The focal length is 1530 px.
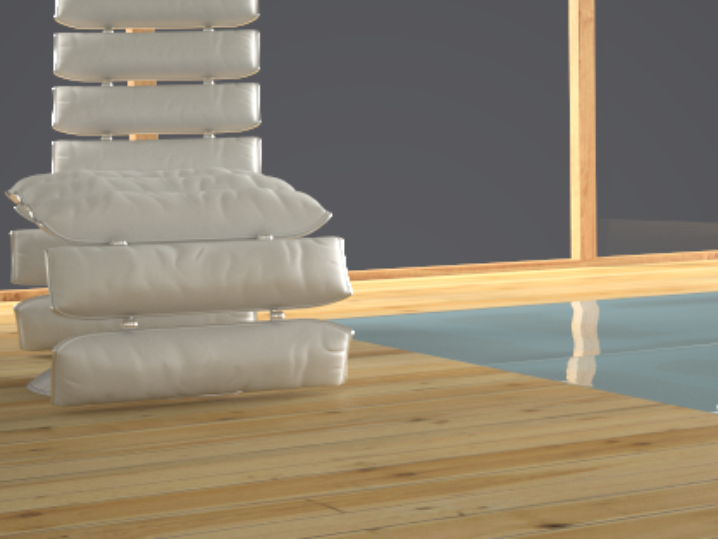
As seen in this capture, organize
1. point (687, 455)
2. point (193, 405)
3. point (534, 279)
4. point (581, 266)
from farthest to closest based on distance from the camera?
point (581, 266)
point (534, 279)
point (193, 405)
point (687, 455)

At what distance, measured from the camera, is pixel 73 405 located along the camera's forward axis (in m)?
2.76

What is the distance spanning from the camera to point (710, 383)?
9.69 feet

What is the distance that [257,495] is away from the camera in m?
2.04

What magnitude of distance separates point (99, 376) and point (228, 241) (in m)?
0.35

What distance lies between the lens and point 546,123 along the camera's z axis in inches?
242

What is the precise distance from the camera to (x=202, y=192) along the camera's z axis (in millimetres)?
2954

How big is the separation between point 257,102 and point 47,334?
3.30ft

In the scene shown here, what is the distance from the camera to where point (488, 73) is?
6015 millimetres

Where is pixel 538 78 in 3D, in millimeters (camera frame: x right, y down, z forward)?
(719, -765, 6122)

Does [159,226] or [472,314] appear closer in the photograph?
[159,226]

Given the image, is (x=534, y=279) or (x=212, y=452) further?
(x=534, y=279)

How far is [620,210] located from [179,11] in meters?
2.64

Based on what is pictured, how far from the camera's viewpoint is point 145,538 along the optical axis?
1.82 meters

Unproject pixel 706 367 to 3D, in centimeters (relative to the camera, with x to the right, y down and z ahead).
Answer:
(73, 21, 317)

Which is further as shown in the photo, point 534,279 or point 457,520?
point 534,279

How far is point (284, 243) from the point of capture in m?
2.86

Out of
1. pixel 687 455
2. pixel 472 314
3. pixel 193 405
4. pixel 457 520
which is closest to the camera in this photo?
pixel 457 520

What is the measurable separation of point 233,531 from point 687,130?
4.98m

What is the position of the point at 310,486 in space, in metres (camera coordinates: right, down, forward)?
(-0.07, 0.30, 2.09)

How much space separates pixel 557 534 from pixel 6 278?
371 centimetres

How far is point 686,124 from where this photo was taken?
6.47 m

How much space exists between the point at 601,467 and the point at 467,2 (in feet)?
13.2
